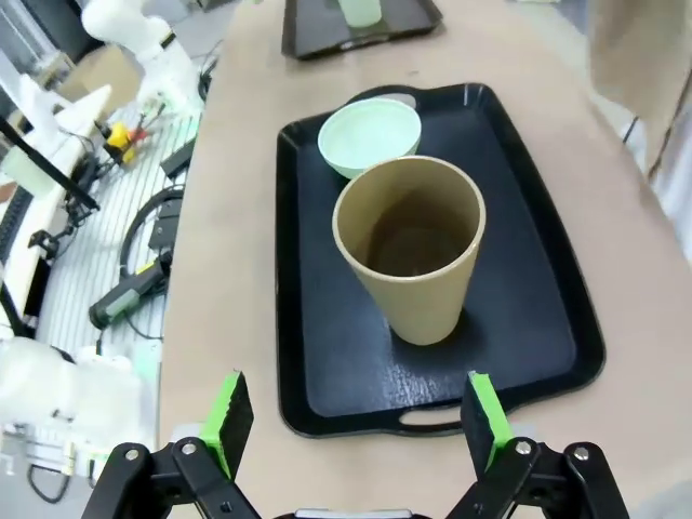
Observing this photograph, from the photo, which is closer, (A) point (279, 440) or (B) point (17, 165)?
(A) point (279, 440)

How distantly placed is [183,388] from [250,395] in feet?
0.274

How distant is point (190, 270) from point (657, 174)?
0.581m

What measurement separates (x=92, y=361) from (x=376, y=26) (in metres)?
0.728

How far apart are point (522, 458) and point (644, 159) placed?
46.4cm

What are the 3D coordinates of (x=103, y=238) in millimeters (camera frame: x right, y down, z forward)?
(-540, -68, 746)

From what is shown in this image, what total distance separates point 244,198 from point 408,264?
265 millimetres

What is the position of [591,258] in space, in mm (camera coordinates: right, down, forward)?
(246, -10, 342)

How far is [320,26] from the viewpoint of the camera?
66.3cm

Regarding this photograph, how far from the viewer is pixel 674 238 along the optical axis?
323 mm

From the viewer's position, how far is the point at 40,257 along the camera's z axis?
74.4cm

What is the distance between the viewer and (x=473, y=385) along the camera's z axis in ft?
0.385

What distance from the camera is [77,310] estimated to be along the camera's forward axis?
0.673m

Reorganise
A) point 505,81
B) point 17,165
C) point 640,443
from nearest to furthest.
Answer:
point 640,443
point 505,81
point 17,165

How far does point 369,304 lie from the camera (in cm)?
37.4

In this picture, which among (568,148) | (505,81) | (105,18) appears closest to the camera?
(568,148)

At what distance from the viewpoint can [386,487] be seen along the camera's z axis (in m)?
0.294

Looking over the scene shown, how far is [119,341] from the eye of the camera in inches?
23.88

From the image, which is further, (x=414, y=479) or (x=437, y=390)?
(x=437, y=390)

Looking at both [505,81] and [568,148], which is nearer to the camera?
[568,148]

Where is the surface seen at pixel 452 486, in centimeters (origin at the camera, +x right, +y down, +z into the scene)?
(8.7, 18.0, 28.4)

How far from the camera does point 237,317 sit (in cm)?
40.9

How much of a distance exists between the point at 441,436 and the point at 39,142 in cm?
142.6
